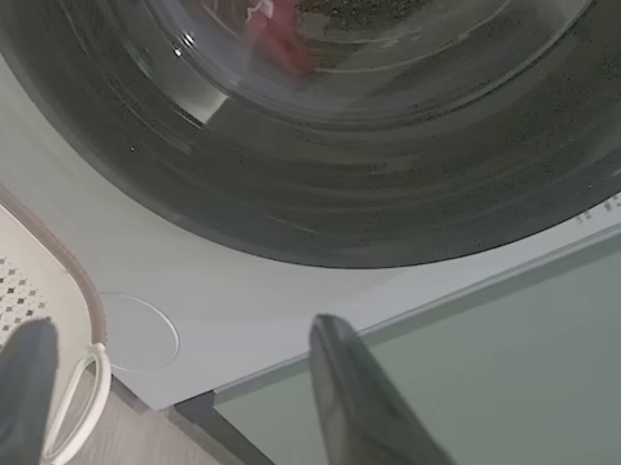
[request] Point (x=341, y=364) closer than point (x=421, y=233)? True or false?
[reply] true
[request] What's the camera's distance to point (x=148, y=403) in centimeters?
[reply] Somewhere near 70.8 cm.
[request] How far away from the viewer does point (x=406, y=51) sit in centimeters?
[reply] Point (x=406, y=51) sits about 50.2 cm away.
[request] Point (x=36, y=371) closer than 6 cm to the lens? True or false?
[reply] false
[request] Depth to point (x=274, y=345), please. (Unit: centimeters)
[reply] 63.1 cm from the camera.
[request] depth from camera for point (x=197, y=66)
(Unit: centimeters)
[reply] Close to 47.9 cm.
